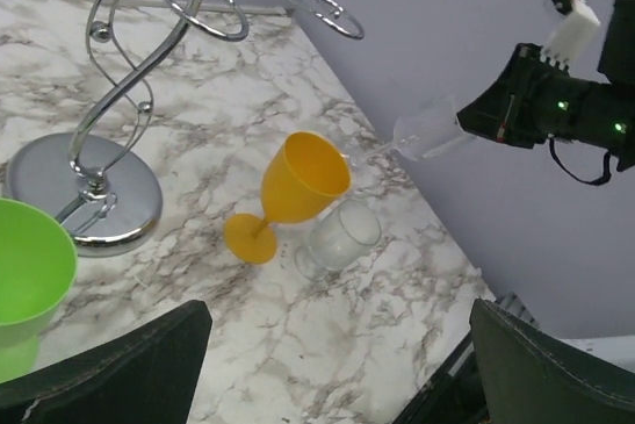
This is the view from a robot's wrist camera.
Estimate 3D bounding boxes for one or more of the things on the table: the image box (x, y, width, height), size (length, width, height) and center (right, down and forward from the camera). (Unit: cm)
- yellow plastic goblet: [223, 132, 128, 132]; [8.3, 8.1, 16.5]; [-4.4, -0.8, 54.8] cm

